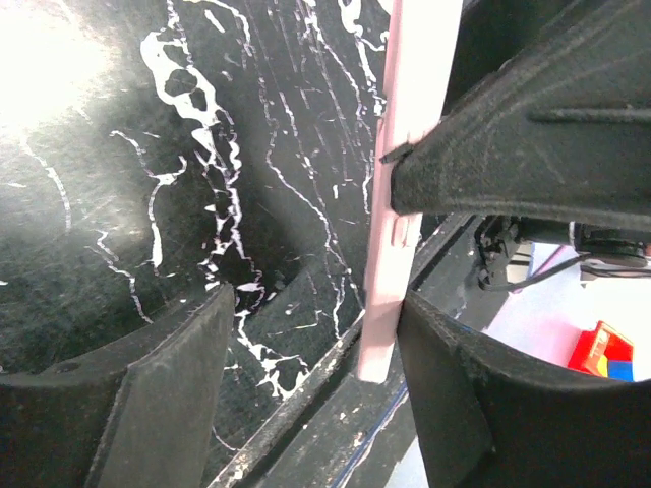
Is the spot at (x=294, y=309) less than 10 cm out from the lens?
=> Nope.
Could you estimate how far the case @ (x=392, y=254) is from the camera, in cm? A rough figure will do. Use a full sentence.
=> The z-distance from the camera to the case @ (x=392, y=254) is 12 cm.
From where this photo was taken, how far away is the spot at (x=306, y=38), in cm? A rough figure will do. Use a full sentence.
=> Relative to the camera, the spot at (x=306, y=38) sits at a depth of 22 cm.
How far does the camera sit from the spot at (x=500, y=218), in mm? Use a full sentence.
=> From where the picture was taken, the spot at (x=500, y=218) is about 419 mm away.
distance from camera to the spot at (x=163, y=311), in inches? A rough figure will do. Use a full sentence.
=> The spot at (x=163, y=311) is at a depth of 7 in.
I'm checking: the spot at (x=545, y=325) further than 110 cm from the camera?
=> Nope.
